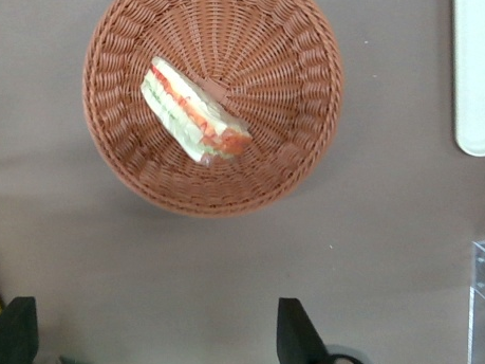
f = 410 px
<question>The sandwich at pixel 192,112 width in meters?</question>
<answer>0.056</answer>
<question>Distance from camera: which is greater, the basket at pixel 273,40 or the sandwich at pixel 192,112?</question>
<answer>basket</answer>
